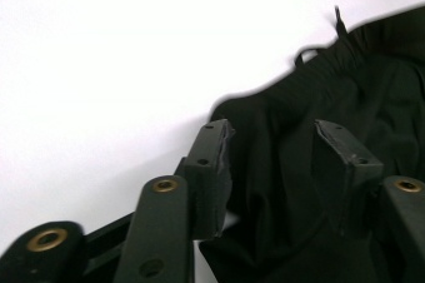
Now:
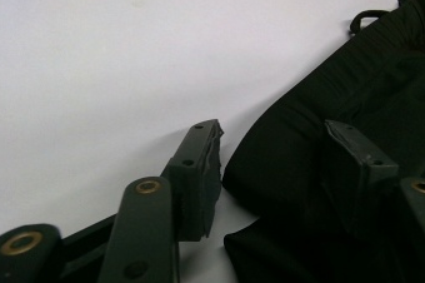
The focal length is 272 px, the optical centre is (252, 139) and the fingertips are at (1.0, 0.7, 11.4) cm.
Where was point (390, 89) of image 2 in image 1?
[330, 104]
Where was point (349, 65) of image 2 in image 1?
[301, 86]
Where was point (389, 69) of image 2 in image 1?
[328, 89]
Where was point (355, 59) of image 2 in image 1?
[304, 82]
